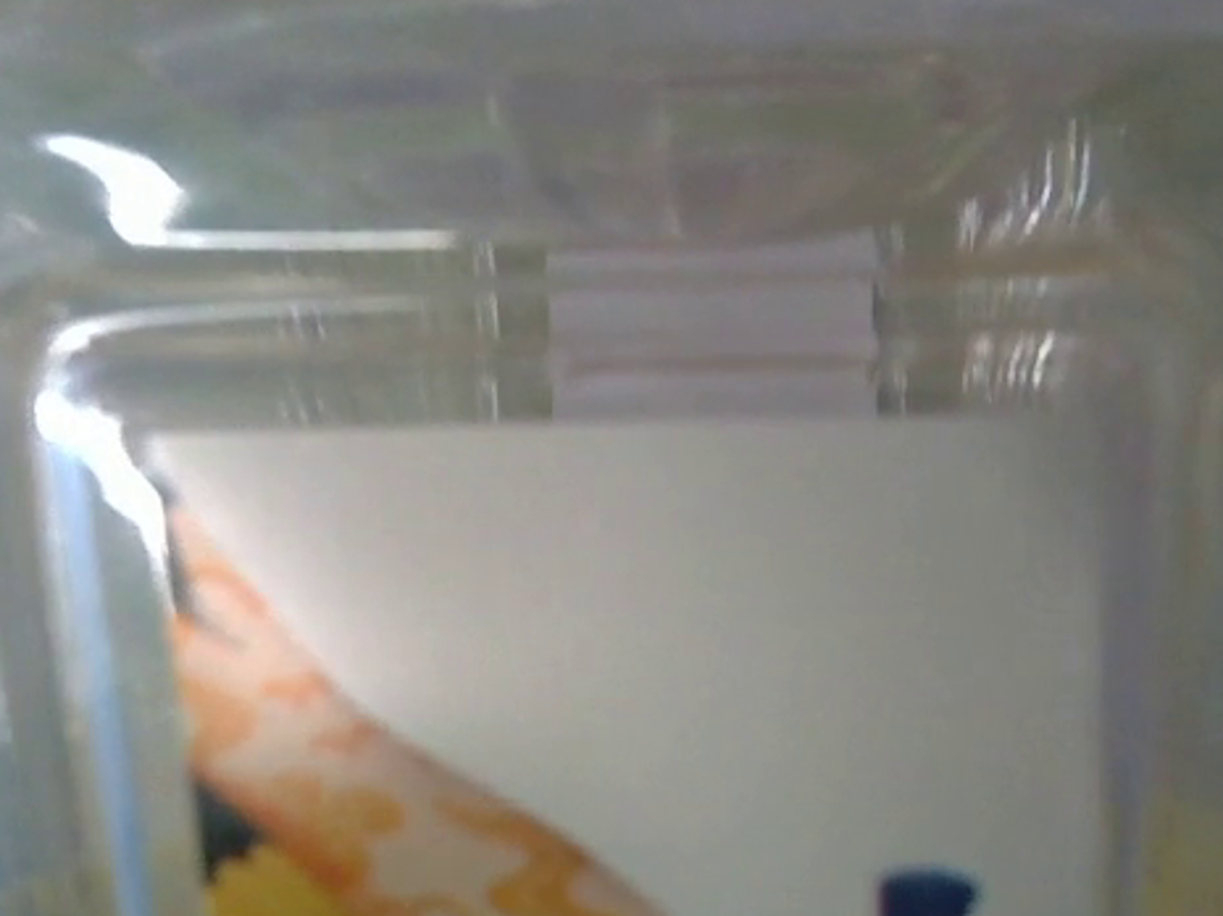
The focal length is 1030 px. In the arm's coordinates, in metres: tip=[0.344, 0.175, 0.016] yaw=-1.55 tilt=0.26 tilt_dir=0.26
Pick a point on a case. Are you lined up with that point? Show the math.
Case: at (1042, 290)
Where the gripper would land: (705, 826)
Gap right in the picture ≈ 0.027 m
Gap up in the picture ≈ 0.048 m
Picture right, in the arm's axes = (cos(yaw), sin(yaw)) = (cos(-1.55), sin(-1.55)) = (0.021, -1.000)
Picture up, in the arm's axes = (-sin(yaw), cos(yaw)) = (1.000, 0.021)
Move = gap right * picture right + gap up * picture up = 0.027 * (0.021, -1.000) + 0.048 * (1.000, 0.021) = (0.049, -0.026) m
Goal = tip + move = (0.344, 0.175) + (0.049, -0.026) = (0.393, 0.149) m
Distance to move = sqrt(0.049^2 + (-0.026)^2) = 0.055 m
Lined up (within 0.02 m)? 0.055 >= 0.02, so no
